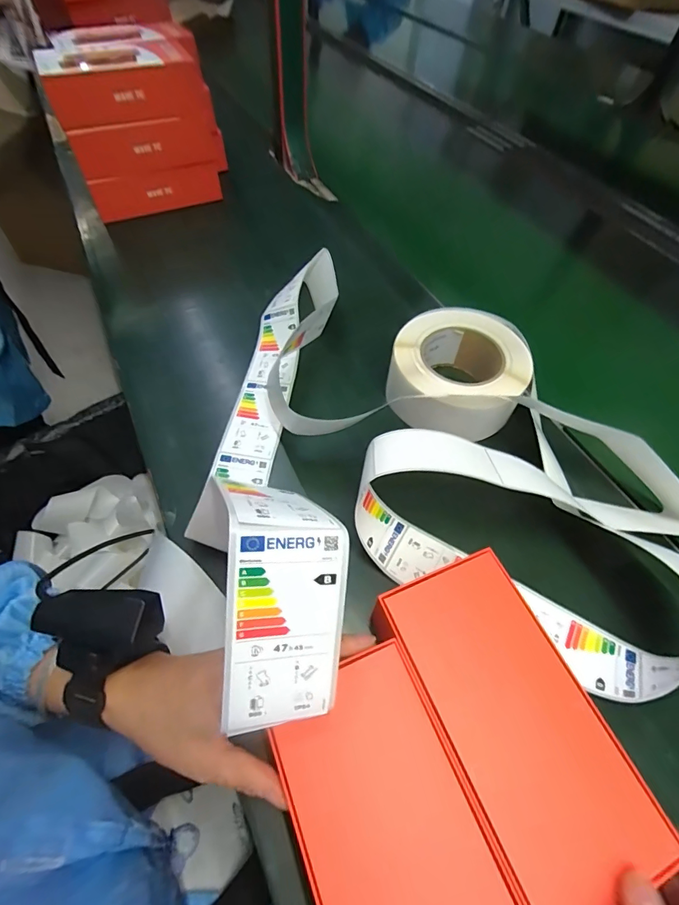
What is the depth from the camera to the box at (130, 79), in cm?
55.5
